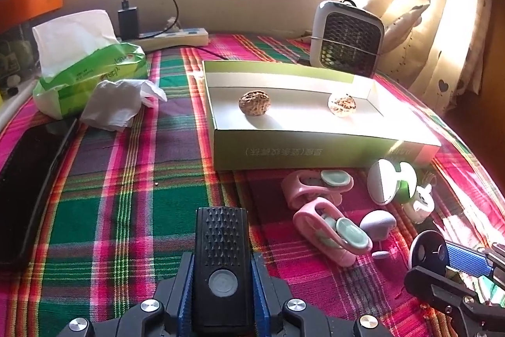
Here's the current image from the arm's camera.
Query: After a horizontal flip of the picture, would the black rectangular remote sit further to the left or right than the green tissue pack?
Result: Left
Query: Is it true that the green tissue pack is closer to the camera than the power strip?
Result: Yes
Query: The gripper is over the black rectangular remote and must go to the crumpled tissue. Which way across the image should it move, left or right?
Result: Left
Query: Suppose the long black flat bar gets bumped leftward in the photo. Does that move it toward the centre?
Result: No
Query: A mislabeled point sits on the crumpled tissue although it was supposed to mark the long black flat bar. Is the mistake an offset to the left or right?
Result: Right
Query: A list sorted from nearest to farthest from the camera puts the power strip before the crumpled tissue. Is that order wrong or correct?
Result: Wrong
